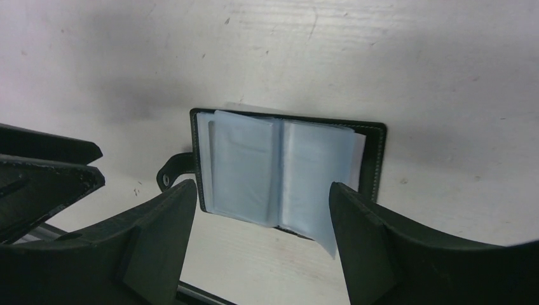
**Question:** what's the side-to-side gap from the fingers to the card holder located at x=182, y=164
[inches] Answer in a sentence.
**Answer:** The left/right displacement of the card holder located at x=182, y=164 relative to the tool tip is 3.0 in left.

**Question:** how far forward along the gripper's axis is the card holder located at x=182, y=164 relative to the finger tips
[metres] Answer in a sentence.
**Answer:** Measured along the approach axis, the fingertips are short of the card holder located at x=182, y=164 by 0.074 m.

